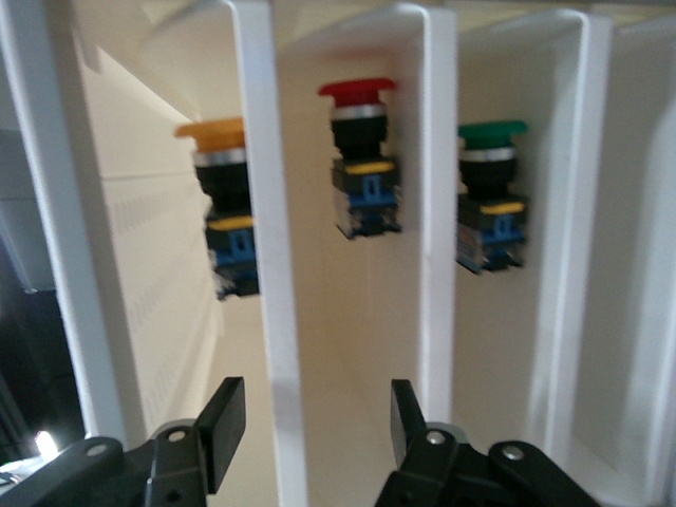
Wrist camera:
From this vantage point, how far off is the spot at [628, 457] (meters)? I'd estimate 0.237 meters.
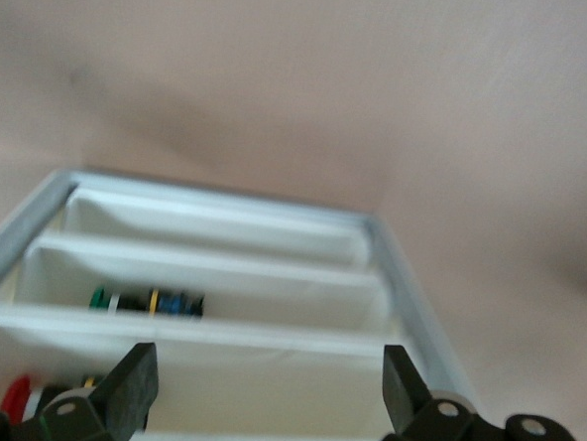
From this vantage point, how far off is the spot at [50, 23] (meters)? I'd estimate 0.263 meters.
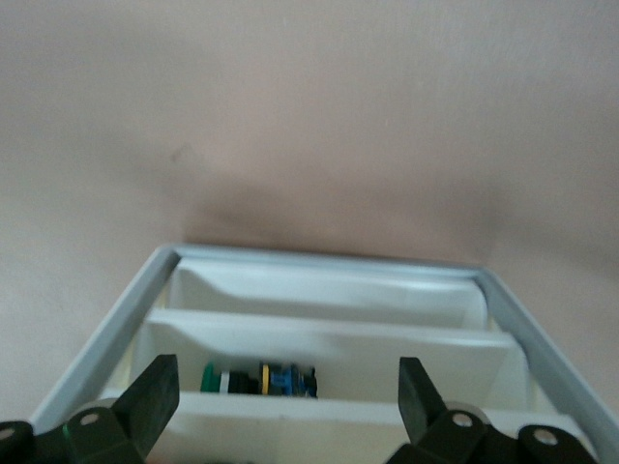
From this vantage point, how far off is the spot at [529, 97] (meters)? I'd estimate 0.263 meters.
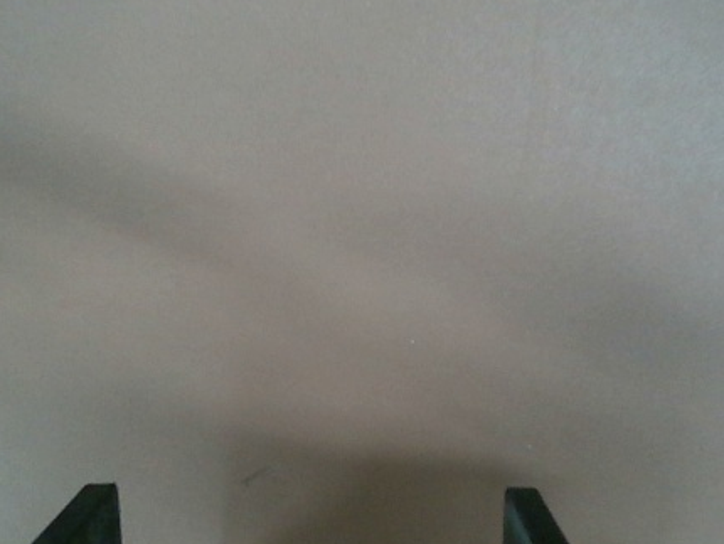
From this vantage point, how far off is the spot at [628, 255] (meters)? I'd estimate 0.336 meters.
